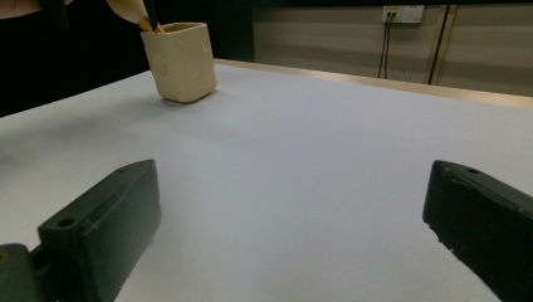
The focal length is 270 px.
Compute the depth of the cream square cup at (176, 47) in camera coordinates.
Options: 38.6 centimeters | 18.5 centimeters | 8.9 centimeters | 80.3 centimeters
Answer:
38.6 centimeters
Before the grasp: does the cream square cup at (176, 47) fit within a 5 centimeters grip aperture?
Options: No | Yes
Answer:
No
